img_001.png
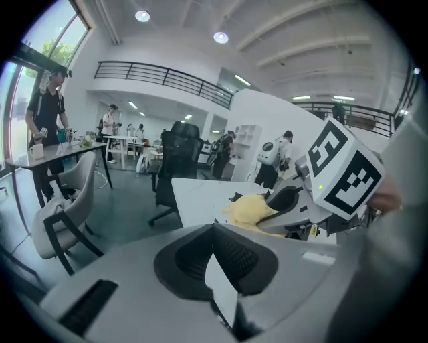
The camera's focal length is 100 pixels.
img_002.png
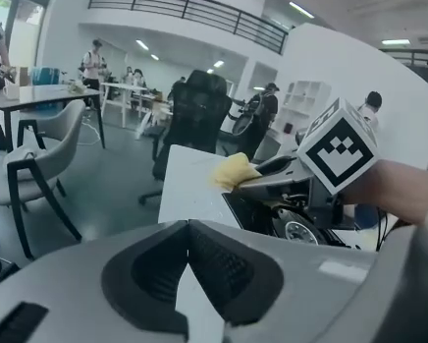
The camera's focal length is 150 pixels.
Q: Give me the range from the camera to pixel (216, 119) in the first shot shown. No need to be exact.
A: Somewhere near 4.5 m.
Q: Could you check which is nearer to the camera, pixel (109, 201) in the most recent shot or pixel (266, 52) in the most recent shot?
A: Pixel (109, 201) in the most recent shot, it seems.
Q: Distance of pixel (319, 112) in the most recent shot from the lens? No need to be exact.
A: Estimated at 2.3 m.
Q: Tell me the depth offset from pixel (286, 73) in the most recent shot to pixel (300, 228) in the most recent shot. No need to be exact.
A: I'd say -3.0 m.
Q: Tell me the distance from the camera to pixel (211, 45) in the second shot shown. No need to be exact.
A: Around 3.2 m.
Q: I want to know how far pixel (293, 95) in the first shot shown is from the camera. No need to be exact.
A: Roughly 4.4 m from the viewpoint.
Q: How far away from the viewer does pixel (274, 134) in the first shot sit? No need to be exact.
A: I'd estimate 2.4 m.
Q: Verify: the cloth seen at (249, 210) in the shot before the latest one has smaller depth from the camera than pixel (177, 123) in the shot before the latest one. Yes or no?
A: Yes.
